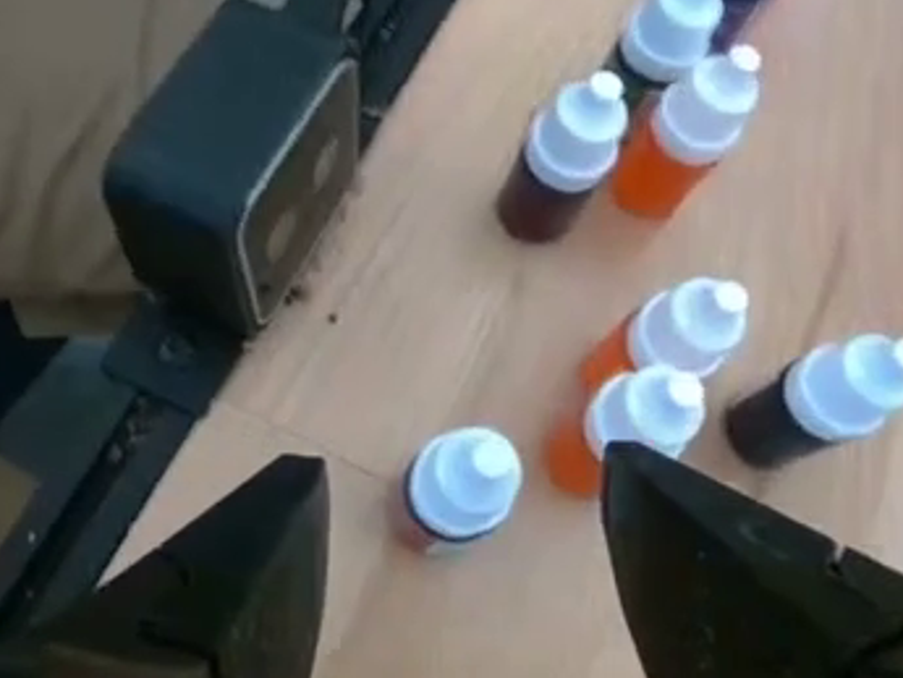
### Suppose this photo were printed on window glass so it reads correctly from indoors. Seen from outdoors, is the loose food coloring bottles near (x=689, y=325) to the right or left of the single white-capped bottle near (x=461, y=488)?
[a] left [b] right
[a] left

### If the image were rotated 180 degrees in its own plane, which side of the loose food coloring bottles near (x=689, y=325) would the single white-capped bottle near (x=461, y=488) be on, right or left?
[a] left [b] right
[b] right

